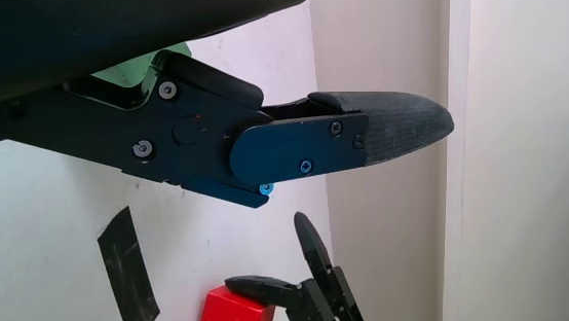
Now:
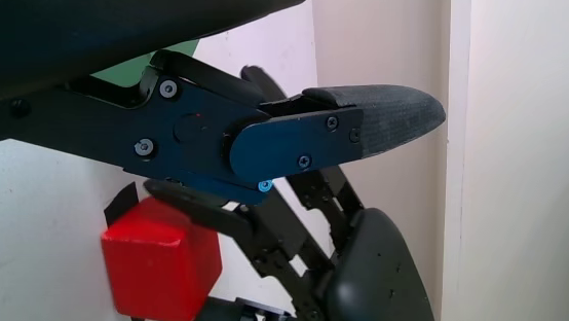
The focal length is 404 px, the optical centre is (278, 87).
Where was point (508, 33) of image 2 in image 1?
[509, 23]
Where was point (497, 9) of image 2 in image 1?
out of view
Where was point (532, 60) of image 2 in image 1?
[533, 50]
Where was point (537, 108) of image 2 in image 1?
[538, 98]
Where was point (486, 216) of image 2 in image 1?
[487, 205]
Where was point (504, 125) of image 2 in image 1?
[505, 115]
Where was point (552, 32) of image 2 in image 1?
[553, 21]
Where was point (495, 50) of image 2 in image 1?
[495, 41]
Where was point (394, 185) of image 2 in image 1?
[395, 178]
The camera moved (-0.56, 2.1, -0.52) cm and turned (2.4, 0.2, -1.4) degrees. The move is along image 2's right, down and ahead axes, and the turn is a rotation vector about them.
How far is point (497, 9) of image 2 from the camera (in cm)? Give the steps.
In image 1: out of view, so can't triangulate
Estimated depth ≈ 60.4 cm
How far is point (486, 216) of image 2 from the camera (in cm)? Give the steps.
In image 1: (487, 205)
Lens distortion: small
With the camera's turn undone = (487, 205) rotated by (-2.4, -0.2, 1.4) degrees = (485, 229)
Disparity in y = 229 - 216 = 13 px
Pixels from centre = 229 - 87 = 142 px
Depth = (focal length * move down - pixels from centre * move ahead) / disparity = (404 * 2.1 - 142 * (-0.52)) / 13 = (848.4 - (-73.84)) / 13 = 922.24 / 13 = 70.9 cm
